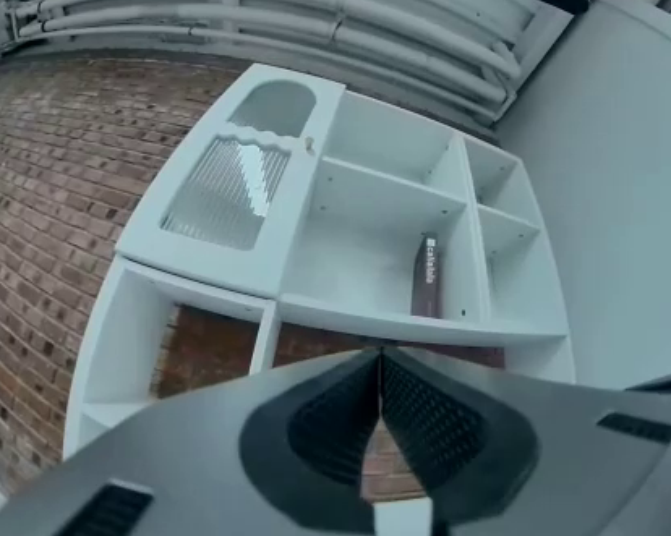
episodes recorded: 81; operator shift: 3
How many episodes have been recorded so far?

81 episodes

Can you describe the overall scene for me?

A robot's gripper is in front of a white shelving unit with open compartments and one door with a ribbed, see-through panel. Most of the compartments are empty, apart from a dark, narrow item with pale lettering standing in one of them. The surroundings look like an indoor space with plain and patterned surfaces.

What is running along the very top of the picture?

White pipes

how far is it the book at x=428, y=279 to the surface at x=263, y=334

about 37.3 cm

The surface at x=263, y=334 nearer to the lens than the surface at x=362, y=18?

yes

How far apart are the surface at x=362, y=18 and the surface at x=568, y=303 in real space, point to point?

about 161.6 cm

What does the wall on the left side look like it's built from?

It looks like it's made of reddish-brown brick.

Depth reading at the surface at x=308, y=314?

about 47.0 cm

